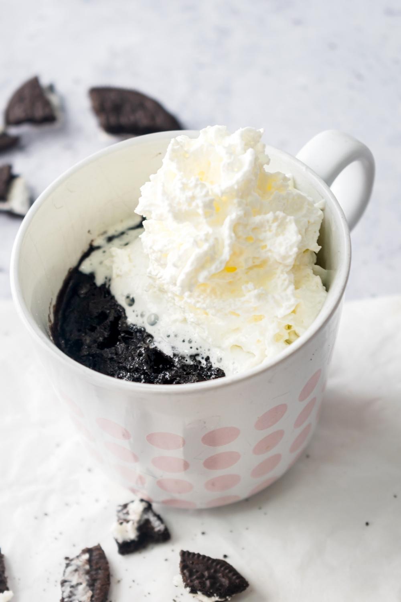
1. Judging by the image, how wide do you think the swirl of whipped cream at pixel (222,252) is?
Around 4.9 centimetres.
2. Judging by the image, how wide do you think the mug rim at pixel (200,385) is?
Around 7.7 centimetres.
